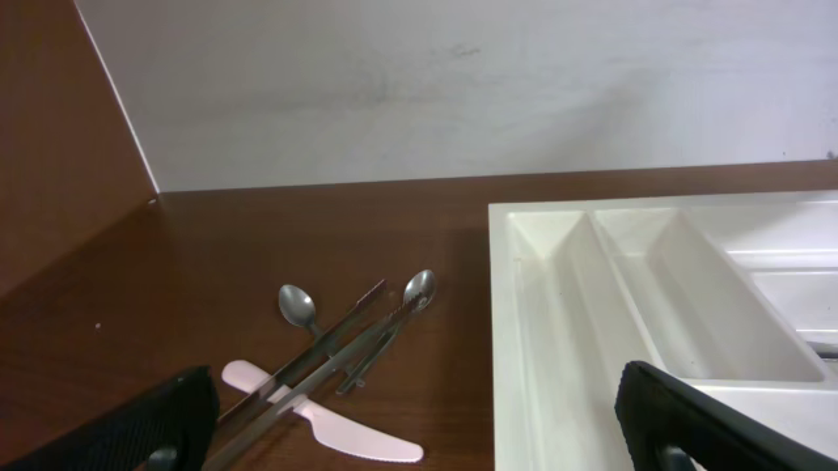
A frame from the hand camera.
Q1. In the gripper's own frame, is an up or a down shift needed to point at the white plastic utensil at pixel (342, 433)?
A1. down

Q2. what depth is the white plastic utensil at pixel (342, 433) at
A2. ~27.3 centimetres

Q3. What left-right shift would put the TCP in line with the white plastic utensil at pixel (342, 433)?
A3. 5.0 centimetres left

